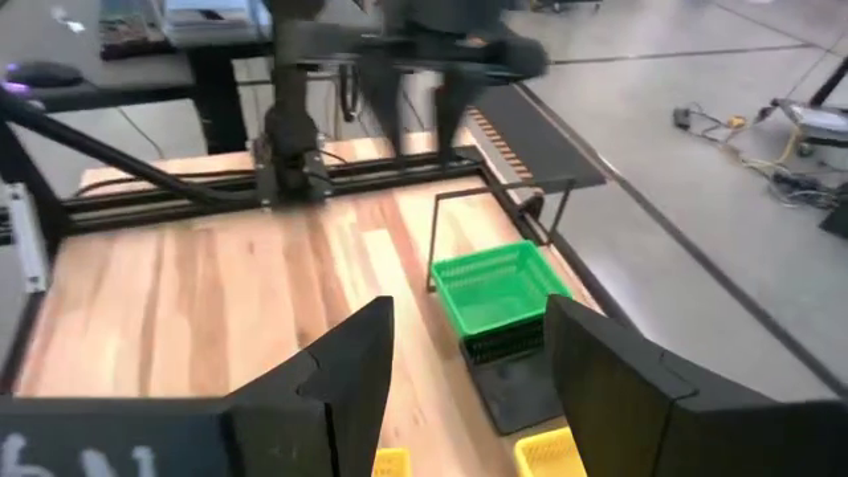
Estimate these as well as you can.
- remaining stroke from fingertips to the yellow basket at (546, 451): 211 mm
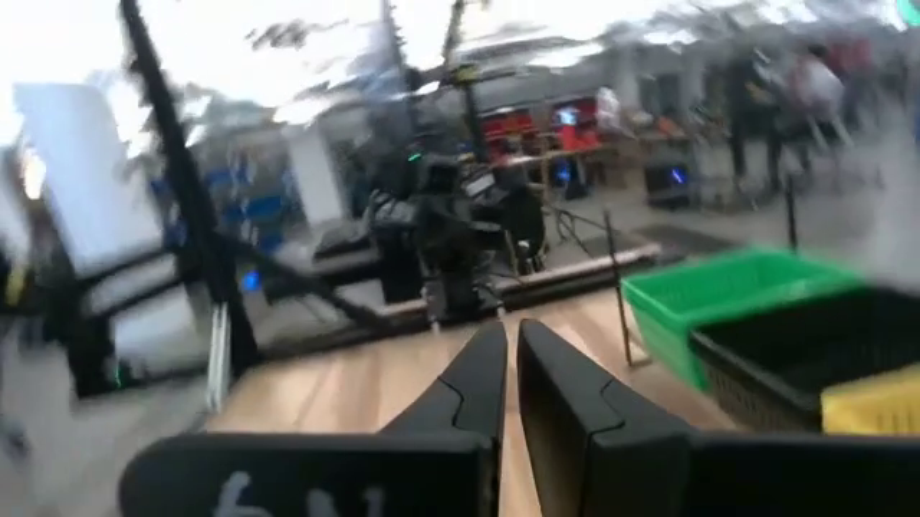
- remaining stroke from fingertips to the yellow basket at (870, 407): 85 mm
